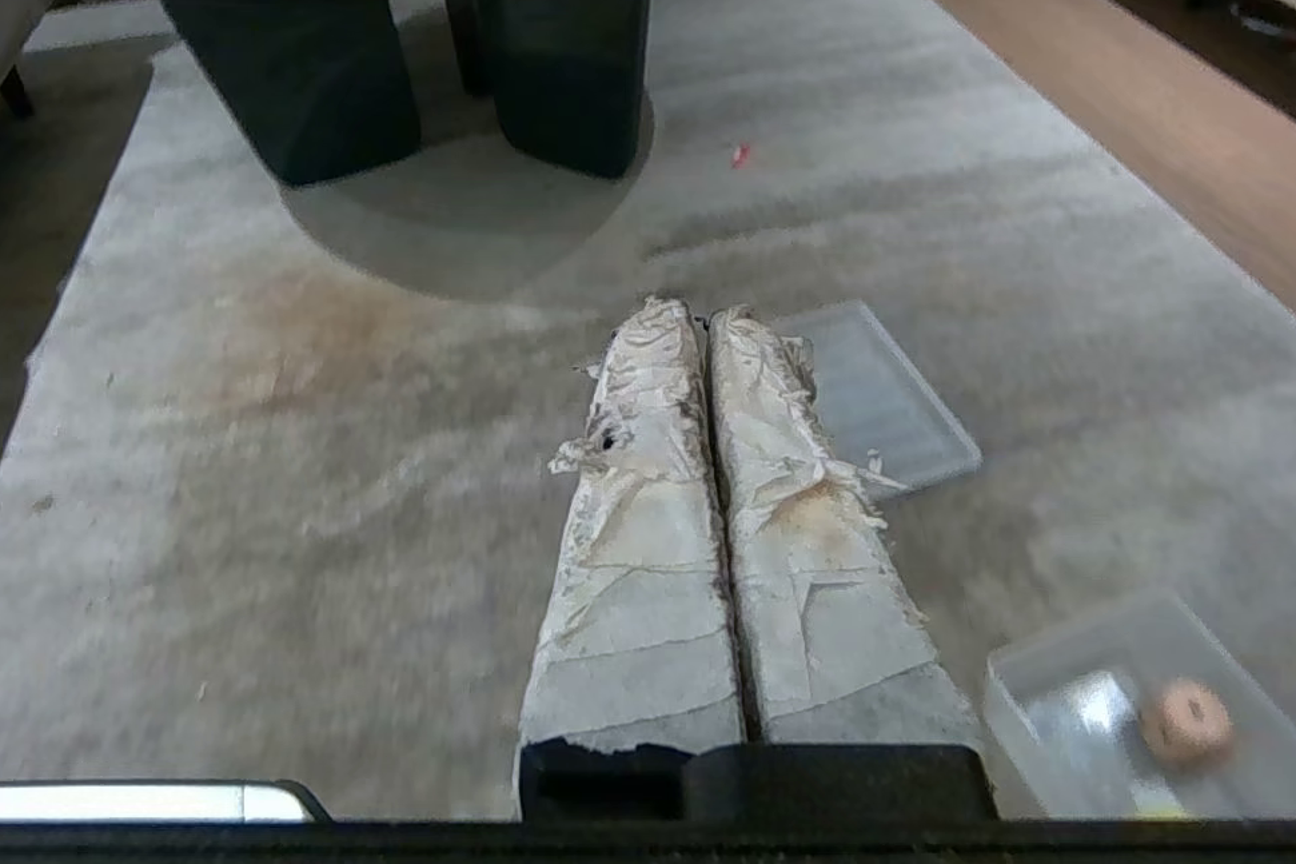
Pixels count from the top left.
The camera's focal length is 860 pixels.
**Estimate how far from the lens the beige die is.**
64.6 centimeters

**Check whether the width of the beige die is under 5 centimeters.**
no

